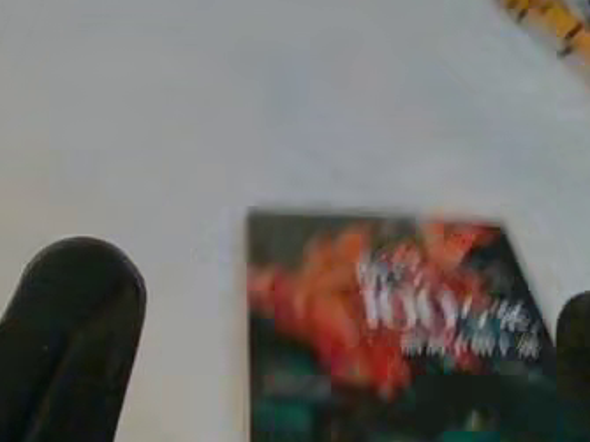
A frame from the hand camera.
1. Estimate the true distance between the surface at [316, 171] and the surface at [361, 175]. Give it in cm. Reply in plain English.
~2.6 centimetres
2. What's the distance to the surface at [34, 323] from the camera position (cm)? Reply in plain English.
Roughly 7.5 centimetres from the viewpoint.
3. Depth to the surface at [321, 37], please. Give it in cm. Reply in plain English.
53.4 centimetres or so.
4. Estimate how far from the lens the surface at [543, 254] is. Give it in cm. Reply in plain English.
It's 37.9 centimetres away.
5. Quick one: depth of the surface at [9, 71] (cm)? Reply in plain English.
43.0 centimetres, roughly.
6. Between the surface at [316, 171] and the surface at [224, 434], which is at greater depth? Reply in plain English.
The surface at [316, 171] is further away.
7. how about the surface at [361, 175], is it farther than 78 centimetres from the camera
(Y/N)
N
